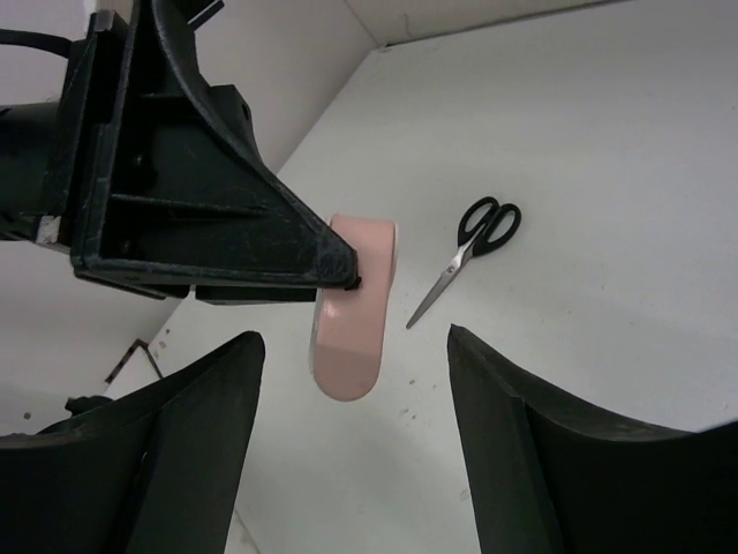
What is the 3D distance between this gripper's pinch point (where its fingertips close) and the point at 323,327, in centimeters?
1.1

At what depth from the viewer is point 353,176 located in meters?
0.665

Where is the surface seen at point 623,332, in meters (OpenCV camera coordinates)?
(0.179, 0.037, 0.322)

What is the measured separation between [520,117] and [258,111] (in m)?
0.500

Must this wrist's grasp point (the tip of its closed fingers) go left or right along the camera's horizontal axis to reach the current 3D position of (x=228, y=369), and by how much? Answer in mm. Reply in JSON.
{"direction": "left", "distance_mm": 30}

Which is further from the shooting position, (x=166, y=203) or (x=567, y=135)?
(x=567, y=135)

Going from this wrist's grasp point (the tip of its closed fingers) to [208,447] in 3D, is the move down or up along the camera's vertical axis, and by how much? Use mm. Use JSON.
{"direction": "down", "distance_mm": 17}

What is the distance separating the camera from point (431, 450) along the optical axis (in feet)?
1.191

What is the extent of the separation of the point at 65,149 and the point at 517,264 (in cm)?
34.9

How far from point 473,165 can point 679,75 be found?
0.669 feet

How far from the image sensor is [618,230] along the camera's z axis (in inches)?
14.36

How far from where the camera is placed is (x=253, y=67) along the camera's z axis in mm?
798

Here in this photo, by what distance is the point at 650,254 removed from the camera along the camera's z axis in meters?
0.339

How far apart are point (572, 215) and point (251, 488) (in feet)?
1.332

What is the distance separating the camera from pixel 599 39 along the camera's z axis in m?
0.500

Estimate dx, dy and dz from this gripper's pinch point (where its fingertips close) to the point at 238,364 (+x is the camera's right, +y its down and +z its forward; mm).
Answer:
(-30, 3, -28)

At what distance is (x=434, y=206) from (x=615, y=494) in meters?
0.483

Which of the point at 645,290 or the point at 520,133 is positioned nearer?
the point at 645,290

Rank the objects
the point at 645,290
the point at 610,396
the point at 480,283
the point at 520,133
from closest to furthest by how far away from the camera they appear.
1. the point at 610,396
2. the point at 645,290
3. the point at 480,283
4. the point at 520,133

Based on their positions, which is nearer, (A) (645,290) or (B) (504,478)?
(B) (504,478)

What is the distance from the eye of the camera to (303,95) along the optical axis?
86.3cm

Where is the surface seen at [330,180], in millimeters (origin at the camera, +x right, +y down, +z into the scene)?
(-63, -153, 701)

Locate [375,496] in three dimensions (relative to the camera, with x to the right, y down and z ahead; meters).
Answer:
(0.003, 0.177, 0.371)

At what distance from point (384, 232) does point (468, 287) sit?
0.938 ft

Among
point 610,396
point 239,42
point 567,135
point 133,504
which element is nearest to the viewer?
point 133,504

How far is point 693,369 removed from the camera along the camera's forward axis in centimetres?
28.4

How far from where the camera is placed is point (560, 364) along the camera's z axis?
0.337m
